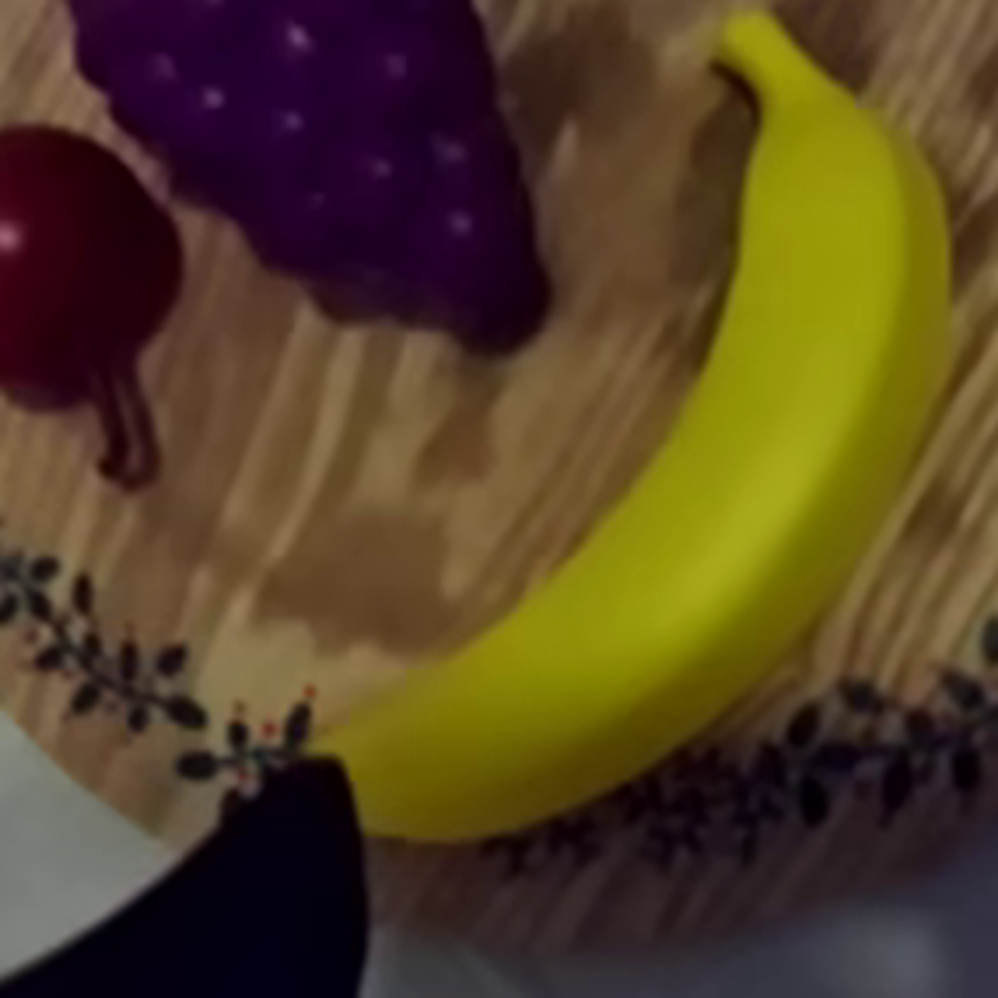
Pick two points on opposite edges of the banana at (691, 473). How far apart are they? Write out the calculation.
True size ≈ 13.5 cm
Edge pixels: (484, 840), (886, 130)
Size in the image = √((886 - 484)² + (840 - 130)²) = 816 px
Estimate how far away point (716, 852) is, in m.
0.232
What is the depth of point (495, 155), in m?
0.222
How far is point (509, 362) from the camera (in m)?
0.252
